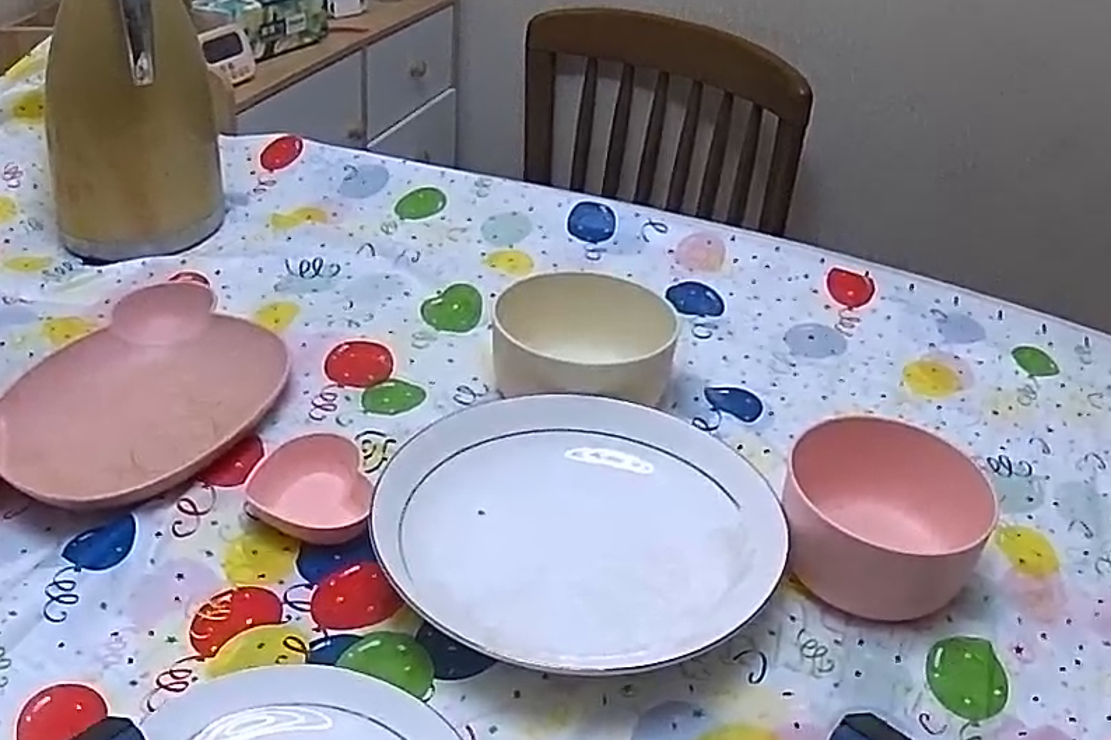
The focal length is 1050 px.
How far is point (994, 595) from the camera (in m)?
0.496
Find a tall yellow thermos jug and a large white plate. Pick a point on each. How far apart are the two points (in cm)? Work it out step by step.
Tall yellow thermos jug: at (129, 102), depth: about 68.6 cm
Large white plate: at (579, 532), depth: about 52.5 cm
Gap in the image plane: about 42.3 cm
Depth gap = 68.6 - 52.5 = 16.1 cm
Distance = sqrt(gap in the image plane^2 + depth gap^2) = sqrt(42.3^2 + 16.1^2) = 45.3 cm
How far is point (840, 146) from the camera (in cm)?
134.2
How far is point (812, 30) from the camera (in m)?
1.264
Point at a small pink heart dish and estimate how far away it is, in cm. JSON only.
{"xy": [311, 488], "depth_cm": 54.5}
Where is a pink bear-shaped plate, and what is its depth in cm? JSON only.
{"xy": [108, 417], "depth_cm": 58.2}
